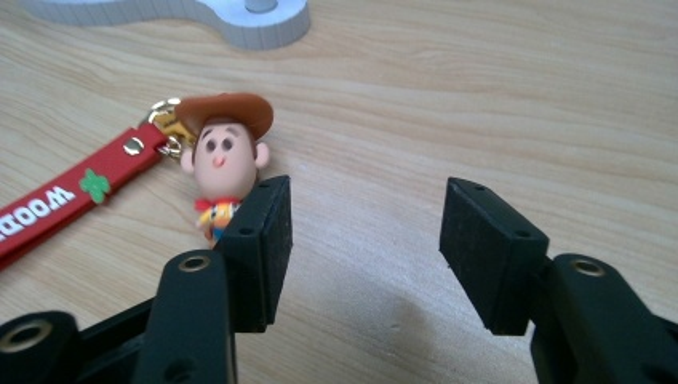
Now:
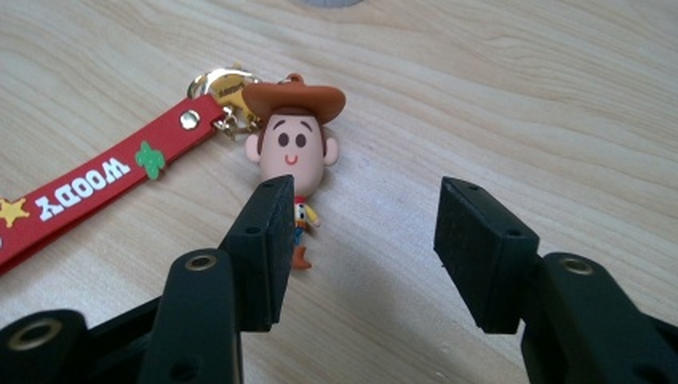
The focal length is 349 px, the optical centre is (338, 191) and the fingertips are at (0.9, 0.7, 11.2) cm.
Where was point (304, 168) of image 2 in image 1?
[232, 169]
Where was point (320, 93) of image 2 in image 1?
[241, 99]
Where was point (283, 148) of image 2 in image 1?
[211, 153]
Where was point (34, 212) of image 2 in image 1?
out of view
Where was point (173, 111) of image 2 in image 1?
[117, 140]
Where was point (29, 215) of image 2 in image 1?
out of view
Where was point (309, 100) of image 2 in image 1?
[233, 107]
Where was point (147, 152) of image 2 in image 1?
[92, 178]
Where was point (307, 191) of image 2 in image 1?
[240, 191]
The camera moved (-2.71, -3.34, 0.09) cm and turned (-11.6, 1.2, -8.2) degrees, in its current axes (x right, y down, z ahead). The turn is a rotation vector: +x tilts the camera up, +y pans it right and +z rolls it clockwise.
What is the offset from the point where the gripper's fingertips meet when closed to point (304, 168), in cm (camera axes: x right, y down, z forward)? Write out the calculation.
Same point in image 1: (232, 169)
Lens distortion: small
Without the rotation = (232, 169) rotated by (11.6, -1.2, 8.2) degrees = (229, 80)
Disparity in y = 80 - 168 = -88 px
Pixels from centre = 80 - 191 = -111 px
Depth = (focal length * move down - pixels from centre * move ahead) / disparity = (349 * (-3.34) - (-111) * 0.09) / (-88) = (-1165.66 - (-9.99)) / (-88) = -1155.67 / (-88) = 13.1 cm
Right of the camera = (x - centre x) * depth / focal length = (304 - 338) * 13.1 / 349 = -1.3 cm
Down from the camera = (y - centre y) * depth / focal length = (168 - 191) * 13.1 / 349 = -0.9 cm
Offset = (right, down, depth) - fingertips = (-1.3, -0.9, 13.1) - (0.9, 0.7, 11.2) = (-2.2, -1.6, 1.9) cm
If I closed now, would that point be between the fingertips? no
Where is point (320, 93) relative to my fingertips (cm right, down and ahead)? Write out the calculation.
Same point in image 1: (241, 99)
Lens distortion: small
Without the rotation = (241, 99) rotated by (11.6, -1.2, 8.2) degrees = (245, 2)
Disparity in y = 2 - 93 = -91 px
Pixels from centre = 2 - 191 = -189 px
Depth = (focal length * move down - pixels from centre * move ahead) / disparity = (349 * (-3.34) - (-189) * 0.09) / (-91) = (-1165.66 - (-17.01)) / (-91) = -1148.65 / (-91) = 12.6 cm
Right of the camera = (x - centre x) * depth / focal length = (320 - 338) * 12.6 / 349 = -0.6 cm
Down from the camera = (y - centre y) * depth / focal length = (93 - 191) * 12.6 / 349 = -3.5 cm
Offset = (right, down, depth) - fingertips = (-0.6, -3.5, 12.6) - (0.9, 0.7, 11.2) = (-1.5, -4.2, 1.4) cm
If I closed now, would that point be between the fingertips? no
